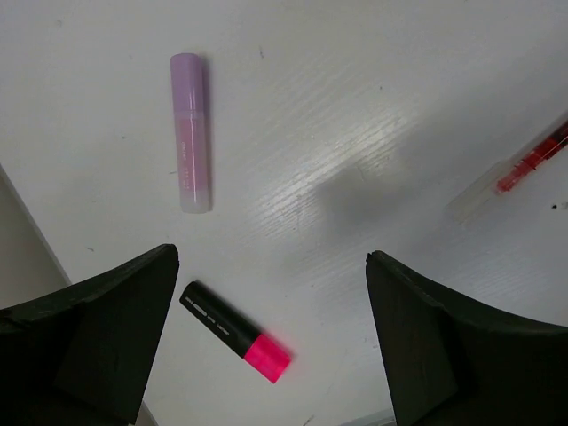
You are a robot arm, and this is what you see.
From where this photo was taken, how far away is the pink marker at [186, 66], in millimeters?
246 mm
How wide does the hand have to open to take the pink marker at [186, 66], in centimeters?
2.2 cm
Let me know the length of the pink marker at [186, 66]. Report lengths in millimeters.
117 mm
